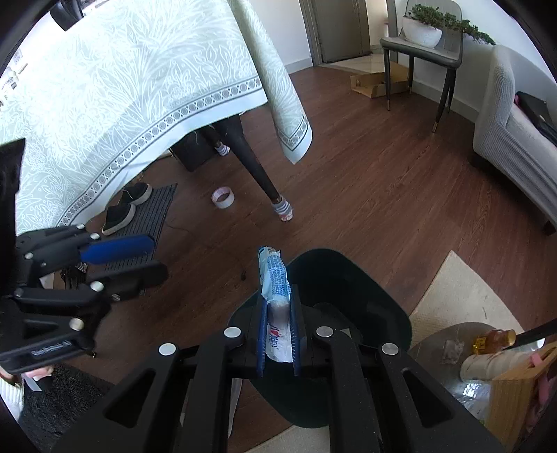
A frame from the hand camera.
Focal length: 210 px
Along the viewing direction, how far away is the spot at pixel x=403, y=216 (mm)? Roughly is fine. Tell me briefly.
About 605 mm from the camera.
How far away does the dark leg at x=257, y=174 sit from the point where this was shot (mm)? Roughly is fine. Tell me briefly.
Somewhere near 530 mm.
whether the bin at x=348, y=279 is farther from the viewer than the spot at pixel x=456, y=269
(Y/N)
N
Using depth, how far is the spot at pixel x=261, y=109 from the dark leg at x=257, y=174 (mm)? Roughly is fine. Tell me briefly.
Looks like 887 mm.
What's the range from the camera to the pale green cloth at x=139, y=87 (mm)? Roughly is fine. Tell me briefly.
191 mm from the camera.
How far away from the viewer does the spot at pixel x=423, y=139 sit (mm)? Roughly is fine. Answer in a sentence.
It's roughly 762 mm from the lens.
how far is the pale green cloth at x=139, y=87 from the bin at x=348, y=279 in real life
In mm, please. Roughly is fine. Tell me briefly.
Around 435 mm.
